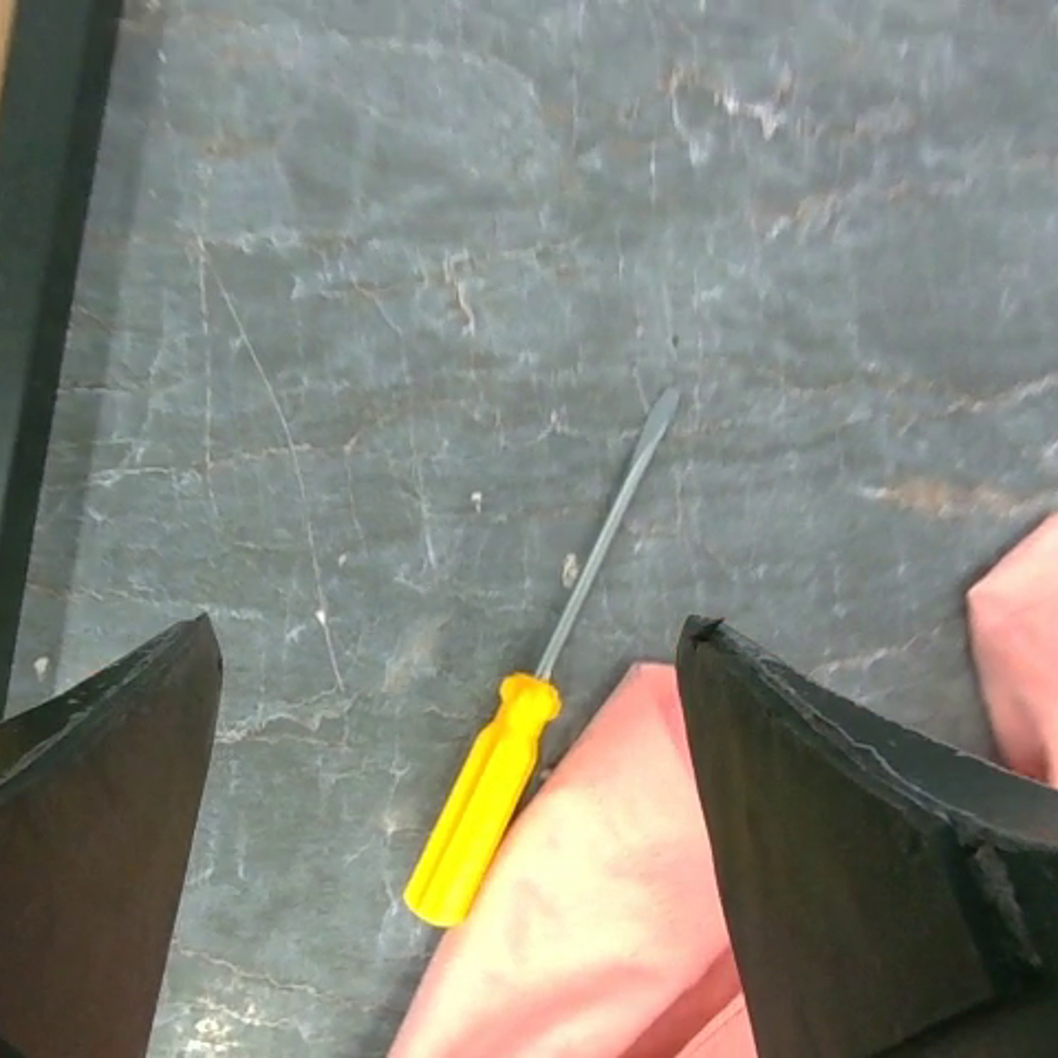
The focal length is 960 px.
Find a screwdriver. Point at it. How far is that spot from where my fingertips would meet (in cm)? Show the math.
Where the fingertips would meet: pixel (447, 639), depth ≈ 15.0 cm
Screwdriver: pixel (486, 794), depth ≈ 24.9 cm
Ahead = object depth - fingertip depth = 24.9 - 15.0 = 9.9 cm
Right of the fingertips ≈ 0.9 cm
Down from the fingertips ≈ 5.2 cm
Straight-line distance = √(ahead² + right² + down²) = √(9.9² + 0.9² + 5.2²) = 11.2 cm
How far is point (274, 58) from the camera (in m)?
0.261
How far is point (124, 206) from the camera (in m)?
0.252
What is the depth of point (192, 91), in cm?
25.6
